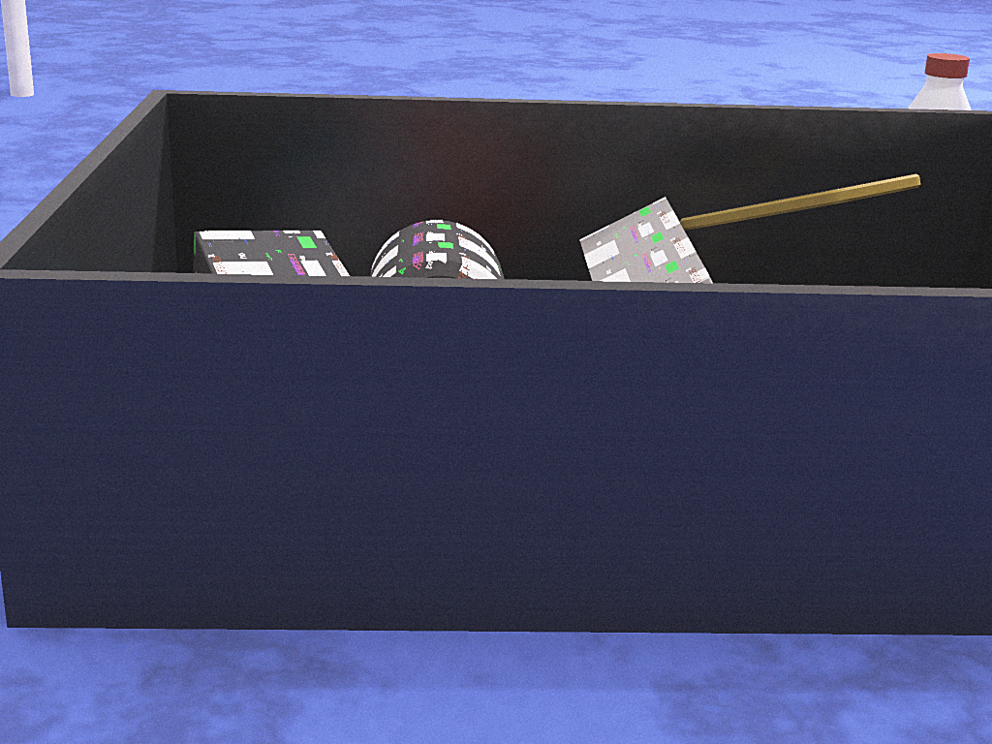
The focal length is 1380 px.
The point at 853,502 is at a depth of 62.4 centimetres.
The distance between the camera and the point at 765,613 comes out to 64.6 centimetres.
Between the phone at pixel 803,201 and the point at 853,502, the distance is 23.5 centimetres.
The estimated depth of the point at 94,398 from the camera is 59.2 centimetres.
The phone at pixel 803,201 has a depth from the camera of 79.8 centimetres.
The distance from the camera to the point at 760,199 is 97.1 centimetres.
Along the camera's viewing axis, the point at 195,670 is 60.8 centimetres out.
Measured from the camera, the point at 749,416 is 60.6 centimetres away.
